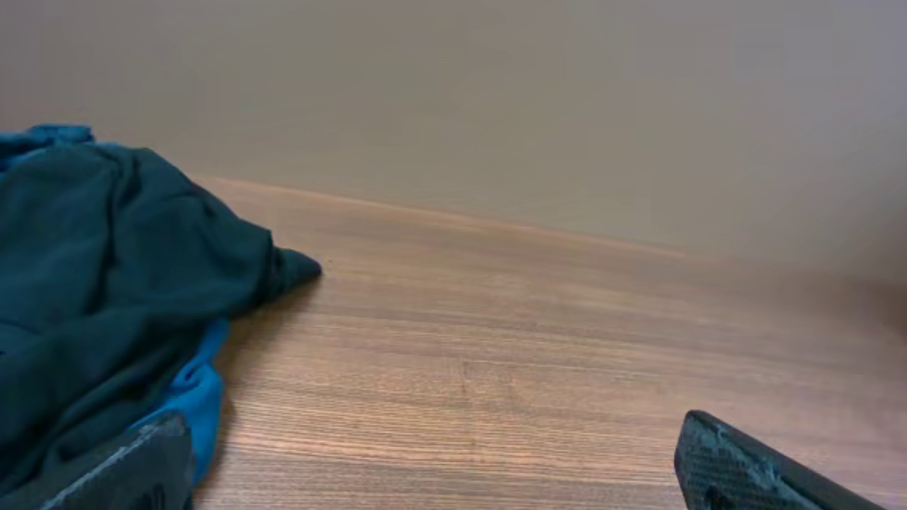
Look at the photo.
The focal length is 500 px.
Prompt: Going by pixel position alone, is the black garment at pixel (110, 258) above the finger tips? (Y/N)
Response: Y.

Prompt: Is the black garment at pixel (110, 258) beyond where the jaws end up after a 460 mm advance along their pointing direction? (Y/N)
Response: N.

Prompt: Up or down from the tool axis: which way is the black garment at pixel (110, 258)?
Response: Down.

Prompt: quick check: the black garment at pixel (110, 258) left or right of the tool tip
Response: Left.

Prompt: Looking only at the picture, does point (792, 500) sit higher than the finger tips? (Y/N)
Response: N.

